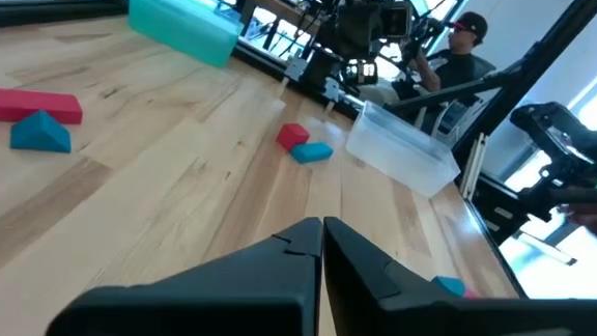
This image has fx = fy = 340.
pixel x=244, y=56 farther than pixel x=421, y=297 by: 64.8cm.
pixel x=226, y=188-pixel x=37, y=168 closer to camera: Pixel x=37, y=168.
pixel x=90, y=6 distance from viewpoint: 51.9cm.
nearer to lens (pixel x=547, y=3 / pixel x=95, y=331): Pixel x=95, y=331.
3D dist pixel x=90, y=6 to pixel x=421, y=297: 64.1cm.
d(pixel x=226, y=188, pixel x=244, y=56): 44.5cm.
